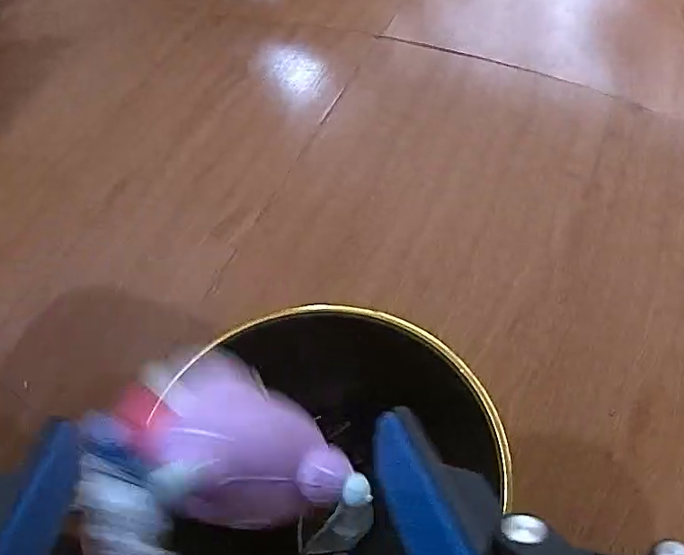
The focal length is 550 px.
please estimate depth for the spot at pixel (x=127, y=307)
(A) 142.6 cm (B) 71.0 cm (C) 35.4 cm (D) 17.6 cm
(B) 71.0 cm
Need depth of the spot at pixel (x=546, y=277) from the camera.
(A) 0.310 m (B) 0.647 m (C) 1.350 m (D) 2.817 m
(B) 0.647 m
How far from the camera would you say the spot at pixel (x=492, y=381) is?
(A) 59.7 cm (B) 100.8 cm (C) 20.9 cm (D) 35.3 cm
(A) 59.7 cm
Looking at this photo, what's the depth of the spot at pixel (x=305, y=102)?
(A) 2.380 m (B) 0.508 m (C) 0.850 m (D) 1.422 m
(C) 0.850 m
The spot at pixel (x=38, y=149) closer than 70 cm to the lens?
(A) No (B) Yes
(A) No
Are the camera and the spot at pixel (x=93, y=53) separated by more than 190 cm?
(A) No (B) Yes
(A) No
